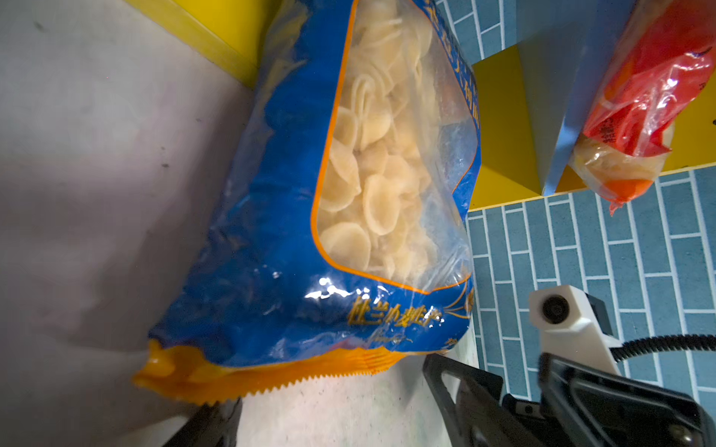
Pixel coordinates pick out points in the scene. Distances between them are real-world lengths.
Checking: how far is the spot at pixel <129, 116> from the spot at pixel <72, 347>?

6.4 centimetres

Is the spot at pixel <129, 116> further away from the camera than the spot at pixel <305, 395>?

no

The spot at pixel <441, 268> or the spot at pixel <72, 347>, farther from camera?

the spot at pixel <441, 268>

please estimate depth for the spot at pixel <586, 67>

13.0 centimetres

